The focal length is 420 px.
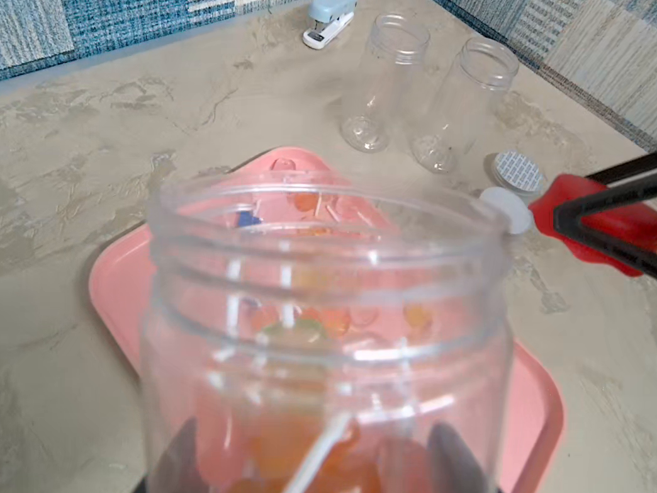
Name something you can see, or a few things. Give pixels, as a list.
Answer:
- clear open jar [326, 291]

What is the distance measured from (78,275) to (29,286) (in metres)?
0.030

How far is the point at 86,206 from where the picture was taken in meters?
0.337

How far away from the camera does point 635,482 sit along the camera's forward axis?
0.317 m

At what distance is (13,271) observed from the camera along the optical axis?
0.299m

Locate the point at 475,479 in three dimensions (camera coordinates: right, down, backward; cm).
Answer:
(2.4, 3.6, -7.5)

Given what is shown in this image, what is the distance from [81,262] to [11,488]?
0.133 meters

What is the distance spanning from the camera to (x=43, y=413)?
26.0cm

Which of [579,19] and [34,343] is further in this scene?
[579,19]

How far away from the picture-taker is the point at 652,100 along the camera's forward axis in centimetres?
56.5

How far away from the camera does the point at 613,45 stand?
57.5 cm

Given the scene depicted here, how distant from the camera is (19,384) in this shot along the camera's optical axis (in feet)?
0.871

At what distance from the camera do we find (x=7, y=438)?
0.251 meters

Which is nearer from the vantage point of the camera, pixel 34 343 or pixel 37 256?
pixel 34 343

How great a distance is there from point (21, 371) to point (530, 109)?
1.896 feet

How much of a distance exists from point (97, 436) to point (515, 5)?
73.9 cm

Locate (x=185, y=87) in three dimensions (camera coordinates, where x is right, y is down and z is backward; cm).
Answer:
(-15.1, -15.8, -43.0)

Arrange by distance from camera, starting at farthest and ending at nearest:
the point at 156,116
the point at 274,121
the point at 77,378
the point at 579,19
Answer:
1. the point at 579,19
2. the point at 274,121
3. the point at 156,116
4. the point at 77,378
